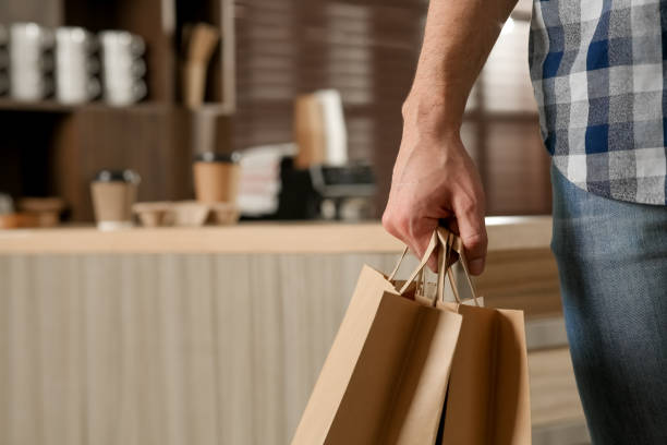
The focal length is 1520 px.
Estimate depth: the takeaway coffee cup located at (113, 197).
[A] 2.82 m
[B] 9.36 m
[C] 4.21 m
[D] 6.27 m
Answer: [A]
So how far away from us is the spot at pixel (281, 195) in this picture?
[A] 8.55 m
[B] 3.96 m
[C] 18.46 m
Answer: [B]
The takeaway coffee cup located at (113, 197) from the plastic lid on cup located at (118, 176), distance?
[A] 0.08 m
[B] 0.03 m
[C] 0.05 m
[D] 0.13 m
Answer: [C]
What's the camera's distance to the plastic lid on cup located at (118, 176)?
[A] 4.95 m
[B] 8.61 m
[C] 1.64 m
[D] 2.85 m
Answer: [D]
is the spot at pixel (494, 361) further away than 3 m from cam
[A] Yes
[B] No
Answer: [B]
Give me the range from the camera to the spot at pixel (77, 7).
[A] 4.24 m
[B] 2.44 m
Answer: [A]
